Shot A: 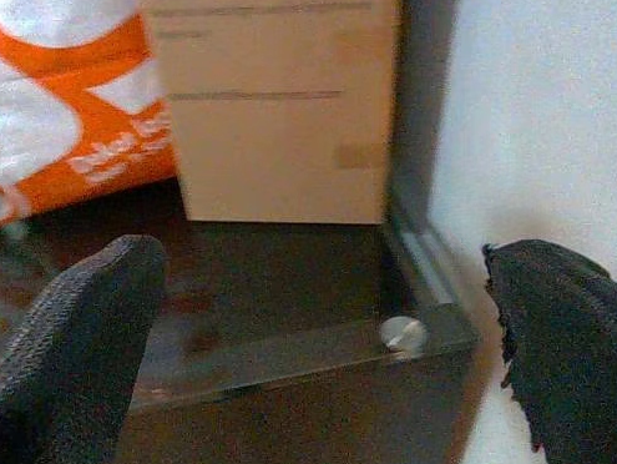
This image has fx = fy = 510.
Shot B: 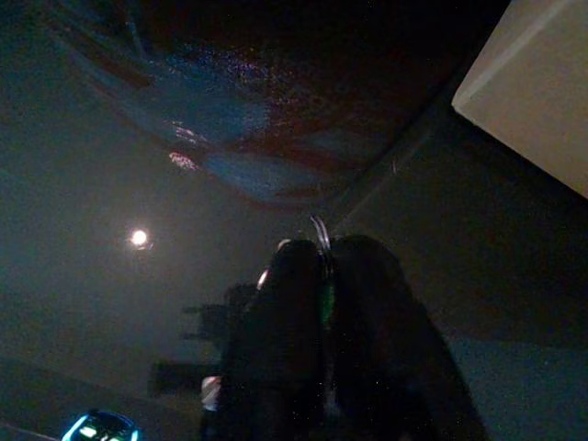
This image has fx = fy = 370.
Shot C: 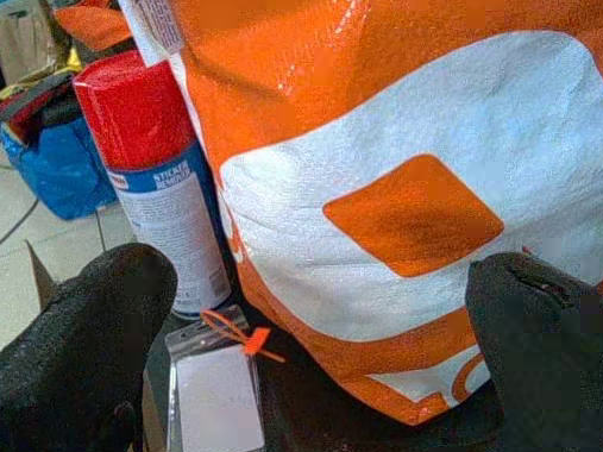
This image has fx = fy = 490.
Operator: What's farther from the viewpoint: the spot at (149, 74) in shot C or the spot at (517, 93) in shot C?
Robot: The spot at (149, 74) in shot C
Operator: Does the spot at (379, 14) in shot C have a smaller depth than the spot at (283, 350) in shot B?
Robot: No
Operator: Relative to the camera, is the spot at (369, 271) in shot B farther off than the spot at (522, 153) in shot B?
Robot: No
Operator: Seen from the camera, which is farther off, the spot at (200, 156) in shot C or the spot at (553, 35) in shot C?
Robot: The spot at (200, 156) in shot C
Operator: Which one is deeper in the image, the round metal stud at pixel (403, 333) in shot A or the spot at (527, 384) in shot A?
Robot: The round metal stud at pixel (403, 333) in shot A
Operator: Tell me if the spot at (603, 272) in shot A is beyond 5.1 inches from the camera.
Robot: No
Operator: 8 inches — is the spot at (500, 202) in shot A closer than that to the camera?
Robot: No
